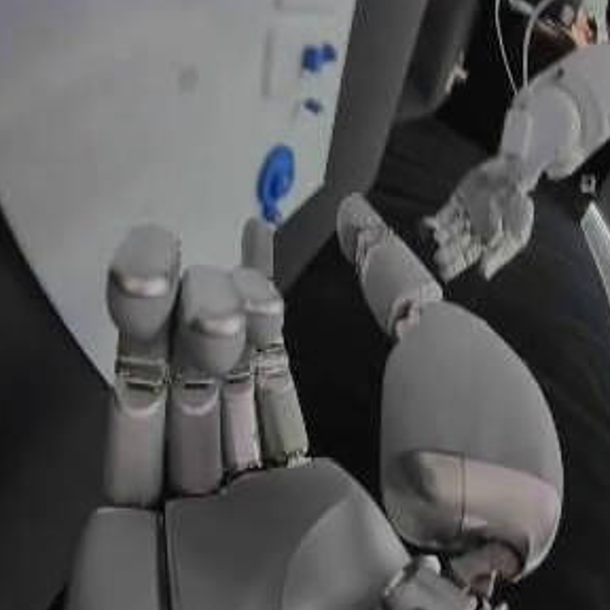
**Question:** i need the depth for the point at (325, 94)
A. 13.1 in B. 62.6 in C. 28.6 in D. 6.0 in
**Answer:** A.

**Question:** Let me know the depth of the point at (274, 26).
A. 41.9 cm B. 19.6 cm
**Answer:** B.

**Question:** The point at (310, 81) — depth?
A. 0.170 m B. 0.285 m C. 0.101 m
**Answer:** B.

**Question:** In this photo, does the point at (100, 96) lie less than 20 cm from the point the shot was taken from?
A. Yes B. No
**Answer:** A.

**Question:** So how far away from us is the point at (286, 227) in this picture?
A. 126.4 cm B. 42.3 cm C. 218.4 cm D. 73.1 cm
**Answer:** B.

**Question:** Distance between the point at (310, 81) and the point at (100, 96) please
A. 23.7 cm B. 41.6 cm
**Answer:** A.

